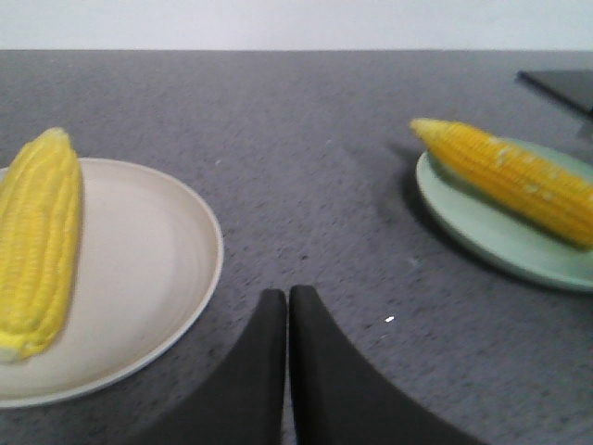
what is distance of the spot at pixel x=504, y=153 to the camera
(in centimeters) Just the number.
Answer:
38.0
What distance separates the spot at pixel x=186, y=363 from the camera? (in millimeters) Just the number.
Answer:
245
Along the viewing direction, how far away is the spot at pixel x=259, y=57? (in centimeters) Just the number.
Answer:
60.6
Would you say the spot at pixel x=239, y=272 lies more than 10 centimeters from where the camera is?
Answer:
Yes
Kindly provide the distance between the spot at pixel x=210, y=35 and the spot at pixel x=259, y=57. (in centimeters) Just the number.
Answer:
7.2
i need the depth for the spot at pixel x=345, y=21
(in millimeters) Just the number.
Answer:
657
